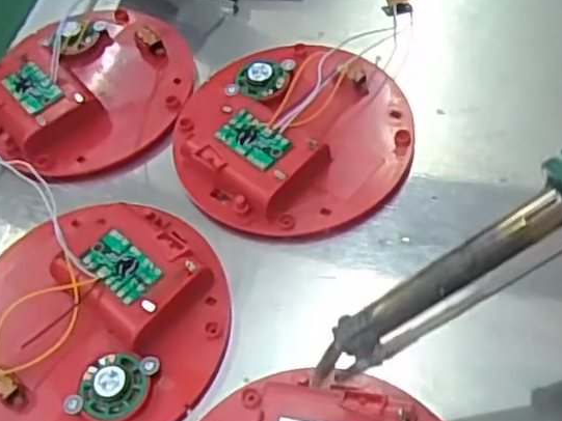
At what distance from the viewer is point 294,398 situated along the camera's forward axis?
27.9cm

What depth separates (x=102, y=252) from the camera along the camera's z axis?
0.325 m

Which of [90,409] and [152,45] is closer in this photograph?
[90,409]

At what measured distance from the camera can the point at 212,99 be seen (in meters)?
0.383

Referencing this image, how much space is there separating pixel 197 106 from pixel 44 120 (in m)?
0.082

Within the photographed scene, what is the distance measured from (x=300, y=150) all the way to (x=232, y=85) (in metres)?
0.069

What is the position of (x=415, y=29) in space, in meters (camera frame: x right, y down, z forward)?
(0.078, -0.106, 0.418)

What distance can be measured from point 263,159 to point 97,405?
0.133 meters

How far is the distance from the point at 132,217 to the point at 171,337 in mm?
63

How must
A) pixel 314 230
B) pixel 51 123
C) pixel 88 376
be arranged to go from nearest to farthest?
pixel 88 376 → pixel 314 230 → pixel 51 123

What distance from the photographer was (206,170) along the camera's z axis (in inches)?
13.88

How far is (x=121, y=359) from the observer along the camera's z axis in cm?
30.7

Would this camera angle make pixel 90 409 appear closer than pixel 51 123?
Yes

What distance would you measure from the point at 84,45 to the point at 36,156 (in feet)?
0.275

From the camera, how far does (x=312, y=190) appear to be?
350 mm

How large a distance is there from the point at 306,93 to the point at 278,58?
0.053 metres

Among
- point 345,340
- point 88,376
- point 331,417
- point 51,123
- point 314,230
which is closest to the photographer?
point 345,340

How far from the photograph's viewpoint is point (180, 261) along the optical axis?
1.050ft

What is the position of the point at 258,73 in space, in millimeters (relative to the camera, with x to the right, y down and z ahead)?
(-12, -74, 386)

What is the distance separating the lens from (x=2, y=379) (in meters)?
0.304

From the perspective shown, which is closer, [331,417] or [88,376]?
[331,417]

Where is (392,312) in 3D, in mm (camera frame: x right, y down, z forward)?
(36, 33, 230)

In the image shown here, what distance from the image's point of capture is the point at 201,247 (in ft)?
1.123
